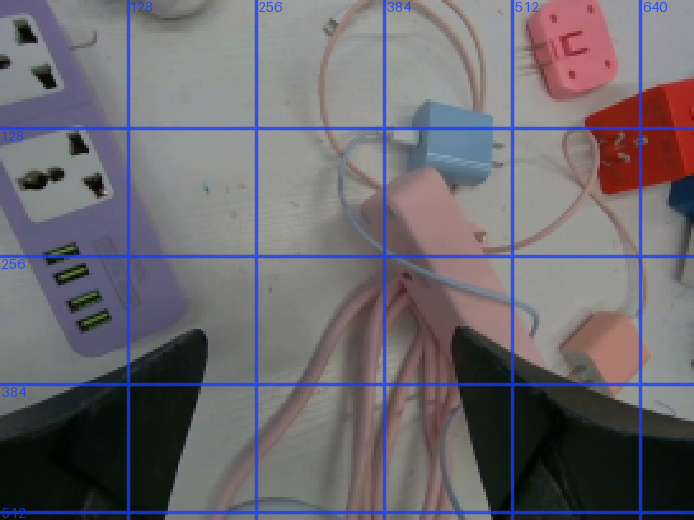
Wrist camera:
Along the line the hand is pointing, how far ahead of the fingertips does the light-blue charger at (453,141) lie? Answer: 0.130 meters
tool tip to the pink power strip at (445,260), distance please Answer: 0.068 meters
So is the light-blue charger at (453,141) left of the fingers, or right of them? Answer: right
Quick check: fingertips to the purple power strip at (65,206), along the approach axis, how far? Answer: 0.055 meters
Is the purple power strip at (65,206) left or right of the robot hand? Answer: left
